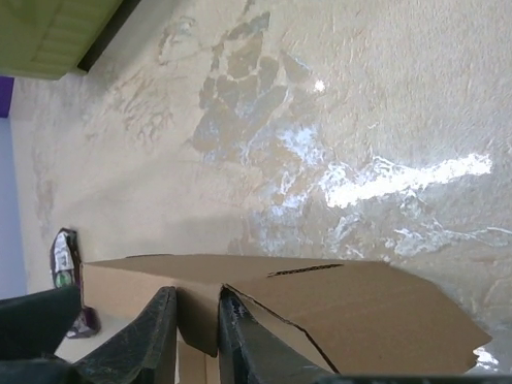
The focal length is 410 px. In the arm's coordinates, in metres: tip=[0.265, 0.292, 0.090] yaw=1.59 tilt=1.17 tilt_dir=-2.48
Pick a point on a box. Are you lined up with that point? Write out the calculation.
Box: at (357, 316)
Spot straight below the gripper: (198, 296)
Offset right in the image ≈ 0.045 m
Offset up in the image ≈ -0.004 m
Image right, in the arm's axes = (cos(yaw), sin(yaw)) = (cos(1.59), sin(1.59)) = (-0.019, 1.000)
Image up, in the arm's axes = (-sin(yaw), cos(yaw)) = (-1.000, -0.019)
Move = offset right × image right + offset up × image up = 0.045 × (-0.019, 1.000) + (-0.004) × (-1.000, -0.019) = (0.003, 0.045) m
New position = tip + move = (0.265, 0.292) + (0.003, 0.045) = (0.268, 0.337) m
Distance to move = √(0.003² + 0.045²) = 0.045 m
Lined up (within 0.02 m)? 0.045 ≥ 0.02, so no
